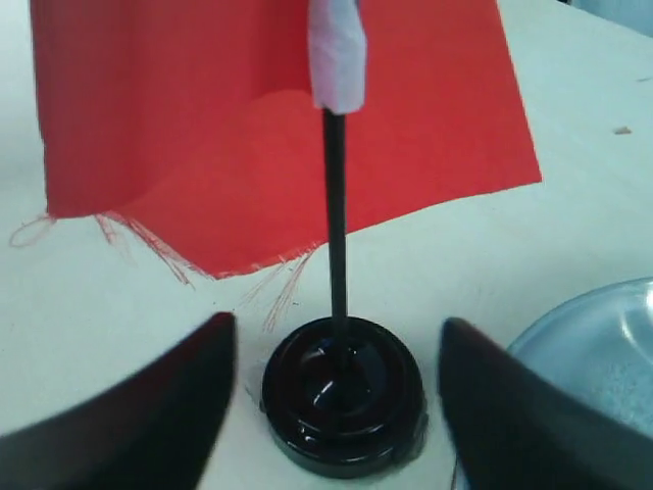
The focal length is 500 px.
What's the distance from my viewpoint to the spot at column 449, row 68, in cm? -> 14.1cm.
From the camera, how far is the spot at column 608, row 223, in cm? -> 28.4cm.
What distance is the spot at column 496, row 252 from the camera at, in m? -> 0.268m.
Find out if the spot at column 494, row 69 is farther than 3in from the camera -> Yes.
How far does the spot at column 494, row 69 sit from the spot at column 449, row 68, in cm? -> 1.3cm.
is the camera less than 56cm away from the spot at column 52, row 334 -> Yes.
